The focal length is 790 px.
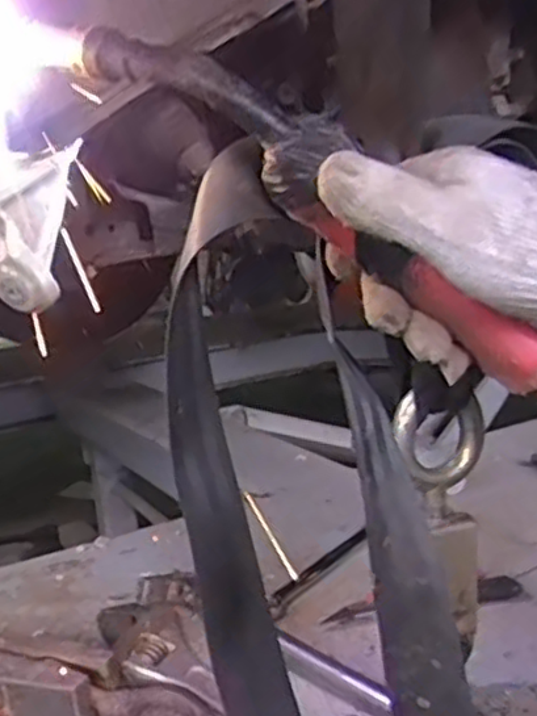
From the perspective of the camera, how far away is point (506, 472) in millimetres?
1010

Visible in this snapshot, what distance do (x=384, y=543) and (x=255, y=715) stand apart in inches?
4.77

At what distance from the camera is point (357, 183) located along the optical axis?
0.358 m

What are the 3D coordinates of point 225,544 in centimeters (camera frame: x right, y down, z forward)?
(-2.4, 10.3, 42.1)

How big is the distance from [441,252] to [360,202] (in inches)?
1.62

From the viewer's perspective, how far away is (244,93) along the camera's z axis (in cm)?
38.3

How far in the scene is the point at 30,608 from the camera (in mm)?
725

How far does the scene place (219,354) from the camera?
217.4 cm

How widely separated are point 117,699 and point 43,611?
0.697 ft

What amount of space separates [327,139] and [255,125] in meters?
0.035

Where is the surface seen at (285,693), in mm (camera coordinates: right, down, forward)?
(10, 194, 433)

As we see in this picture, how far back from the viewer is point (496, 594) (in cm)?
68.2

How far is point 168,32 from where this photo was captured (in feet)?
2.693

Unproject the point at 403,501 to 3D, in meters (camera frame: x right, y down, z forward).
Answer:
(0.077, 0.084, 0.453)

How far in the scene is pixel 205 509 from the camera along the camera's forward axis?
16.35 inches

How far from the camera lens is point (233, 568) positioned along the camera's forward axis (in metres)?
0.423
